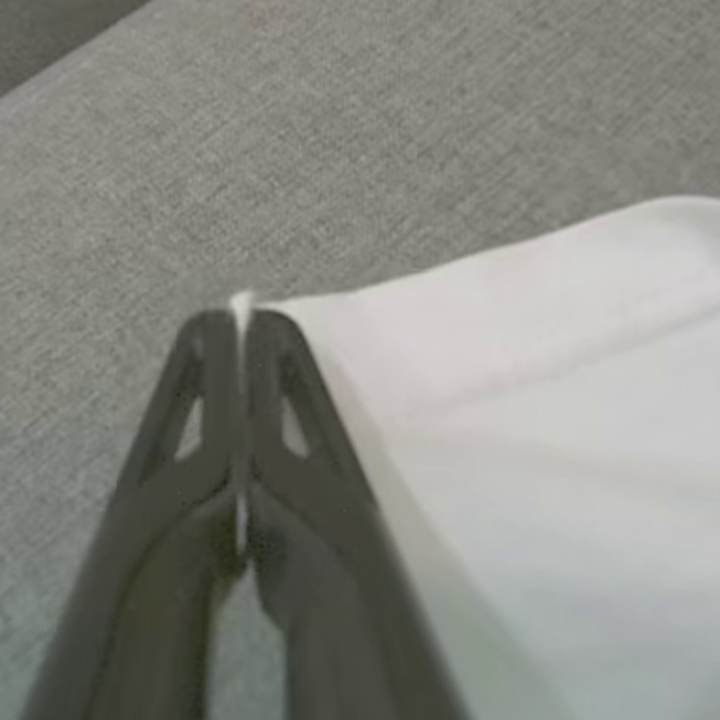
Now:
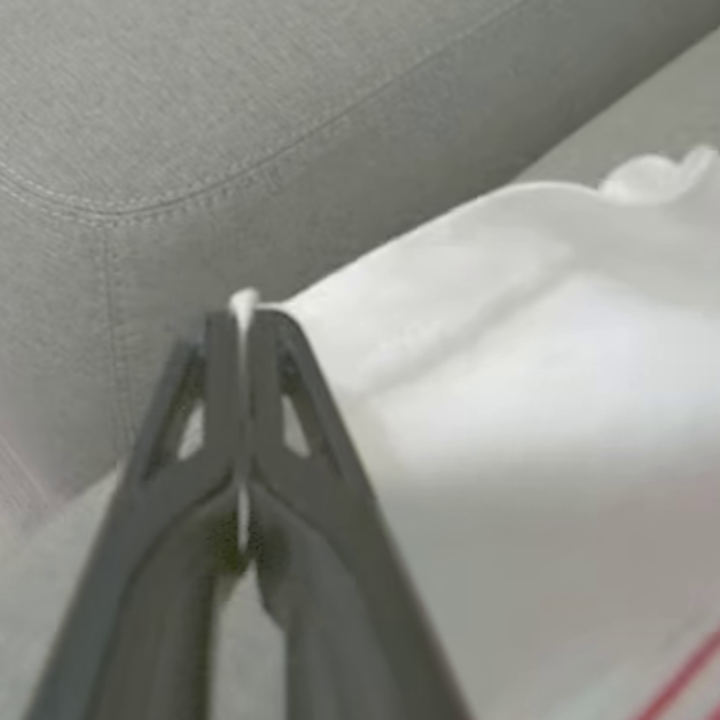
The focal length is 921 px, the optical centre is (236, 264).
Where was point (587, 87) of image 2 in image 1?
out of view
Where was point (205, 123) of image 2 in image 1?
out of view
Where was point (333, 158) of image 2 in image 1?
out of view
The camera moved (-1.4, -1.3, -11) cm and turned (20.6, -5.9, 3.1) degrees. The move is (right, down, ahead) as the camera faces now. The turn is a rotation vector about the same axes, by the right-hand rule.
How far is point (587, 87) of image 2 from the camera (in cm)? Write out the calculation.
Same point in image 1: out of view, so can't triangulate
Estimated depth ≈ 47.3 cm
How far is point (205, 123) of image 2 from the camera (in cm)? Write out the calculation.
Same point in image 1: out of view, so can't triangulate
Estimated depth ≈ 39.6 cm
